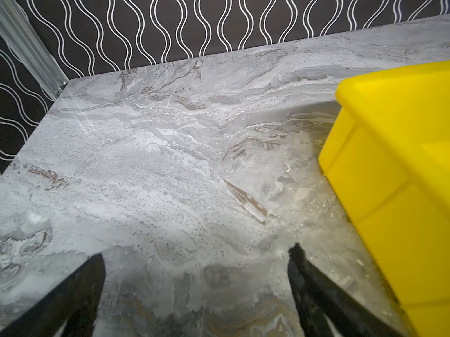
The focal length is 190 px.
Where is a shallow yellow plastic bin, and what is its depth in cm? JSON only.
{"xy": [395, 156], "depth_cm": 9.7}
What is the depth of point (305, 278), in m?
0.081
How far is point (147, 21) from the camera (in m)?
0.363
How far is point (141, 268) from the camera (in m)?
0.156
